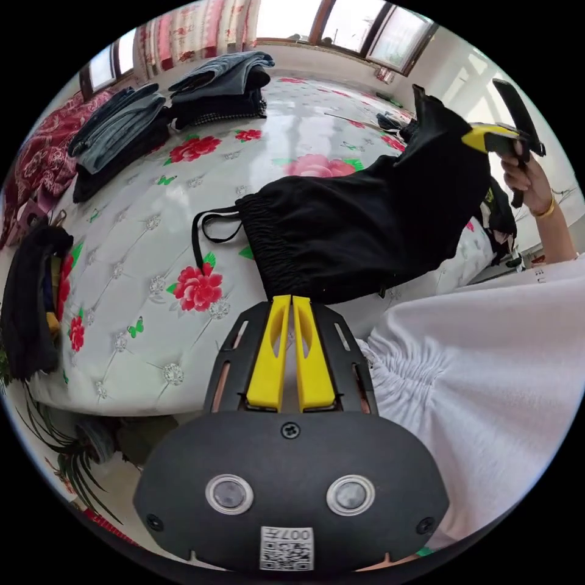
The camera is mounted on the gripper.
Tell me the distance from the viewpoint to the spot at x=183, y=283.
Maybe 14.1 inches.
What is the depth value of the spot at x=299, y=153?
Roughly 20.2 inches from the viewpoint.
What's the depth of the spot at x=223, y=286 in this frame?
Looks like 14.6 inches.
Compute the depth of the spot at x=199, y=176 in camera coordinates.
About 17.0 inches from the camera.
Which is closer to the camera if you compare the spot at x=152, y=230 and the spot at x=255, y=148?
The spot at x=152, y=230 is nearer the lens.
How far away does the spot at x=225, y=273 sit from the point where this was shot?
About 14.9 inches from the camera.
